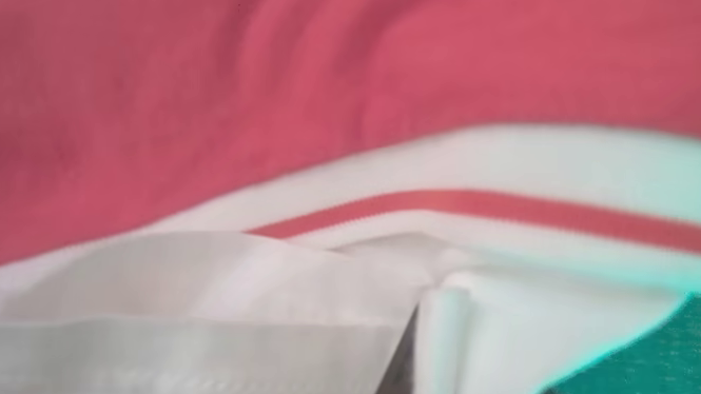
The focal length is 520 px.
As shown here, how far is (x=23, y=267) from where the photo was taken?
12.5 cm

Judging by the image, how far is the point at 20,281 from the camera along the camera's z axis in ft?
0.411

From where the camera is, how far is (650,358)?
0.083 metres

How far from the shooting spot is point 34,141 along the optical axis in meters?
0.128

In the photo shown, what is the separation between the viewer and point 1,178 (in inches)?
5.18
